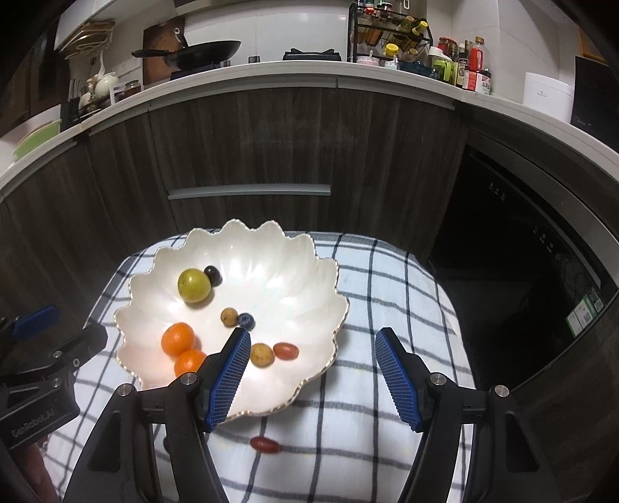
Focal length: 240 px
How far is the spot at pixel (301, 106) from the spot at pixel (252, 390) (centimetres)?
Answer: 65.0
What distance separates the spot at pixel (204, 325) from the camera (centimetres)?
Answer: 28.5
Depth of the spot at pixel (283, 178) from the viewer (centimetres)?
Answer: 69.9
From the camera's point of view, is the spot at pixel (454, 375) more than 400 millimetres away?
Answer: No.
